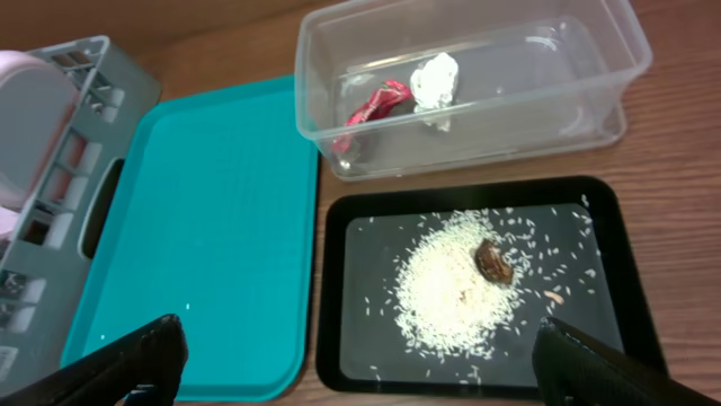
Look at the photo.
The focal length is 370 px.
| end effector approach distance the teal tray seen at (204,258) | 30.4 cm |
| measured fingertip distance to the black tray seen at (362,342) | 28.4 cm |
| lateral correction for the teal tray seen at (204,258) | left |
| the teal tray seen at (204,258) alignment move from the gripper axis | left: 18.9 cm and down: 17.8 cm |
